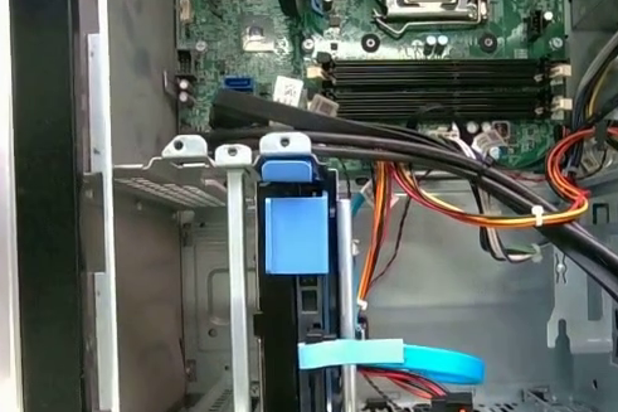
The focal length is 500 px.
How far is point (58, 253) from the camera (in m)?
0.150
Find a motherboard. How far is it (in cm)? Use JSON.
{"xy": [400, 39], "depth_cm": 31.0}
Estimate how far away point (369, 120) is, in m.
0.305
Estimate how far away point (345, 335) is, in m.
0.182
